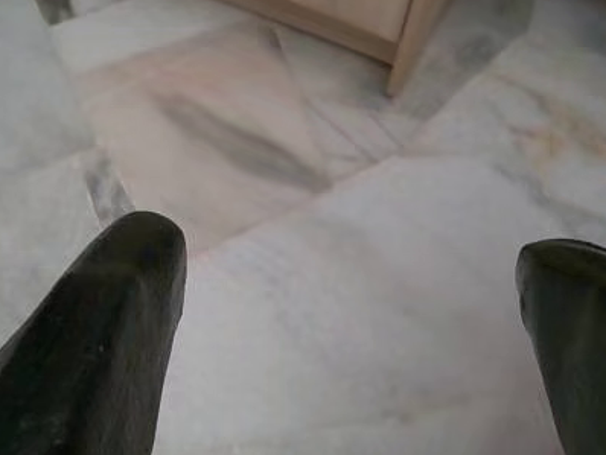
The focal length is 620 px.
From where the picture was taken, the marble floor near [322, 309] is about 26.4 inches away.
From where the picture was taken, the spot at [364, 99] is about 33.1 inches away.
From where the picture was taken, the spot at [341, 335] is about 25.8 inches away.
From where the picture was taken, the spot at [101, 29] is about 33.8 inches away.
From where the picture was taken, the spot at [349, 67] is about 34.2 inches away.
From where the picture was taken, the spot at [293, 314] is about 26.1 inches away.
